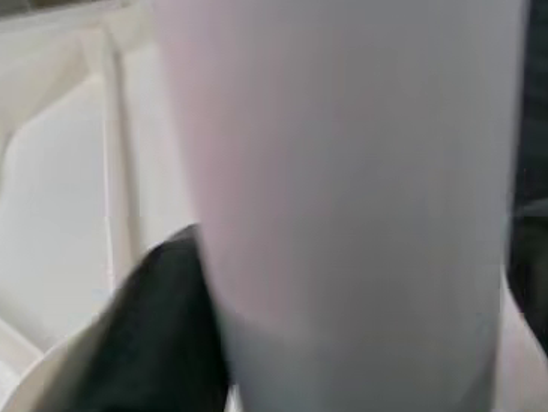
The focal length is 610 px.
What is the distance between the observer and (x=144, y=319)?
6.8cm

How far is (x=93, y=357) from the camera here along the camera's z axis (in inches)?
2.59

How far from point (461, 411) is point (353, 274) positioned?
2.5 cm

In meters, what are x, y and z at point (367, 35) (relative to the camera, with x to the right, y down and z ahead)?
(0.008, -0.015, 0.053)

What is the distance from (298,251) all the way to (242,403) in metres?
0.03

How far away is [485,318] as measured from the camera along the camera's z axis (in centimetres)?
6.8

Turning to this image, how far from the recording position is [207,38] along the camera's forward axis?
0.06m

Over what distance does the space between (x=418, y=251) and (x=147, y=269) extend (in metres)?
0.03

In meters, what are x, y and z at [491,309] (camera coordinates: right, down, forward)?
(0.025, 0.012, 0.068)

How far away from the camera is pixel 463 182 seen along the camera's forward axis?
0.189 feet

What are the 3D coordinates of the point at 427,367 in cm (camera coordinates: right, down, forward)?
(1.7, 1.8, 6.6)

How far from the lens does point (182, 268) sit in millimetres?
74

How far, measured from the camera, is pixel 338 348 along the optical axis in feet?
0.21

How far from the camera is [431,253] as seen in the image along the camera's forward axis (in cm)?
6.0

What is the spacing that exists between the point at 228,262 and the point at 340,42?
2.7 cm

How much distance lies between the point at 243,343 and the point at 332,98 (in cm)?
3.2

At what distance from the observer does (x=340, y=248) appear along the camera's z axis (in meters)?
0.06

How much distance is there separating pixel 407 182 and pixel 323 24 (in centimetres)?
1.6
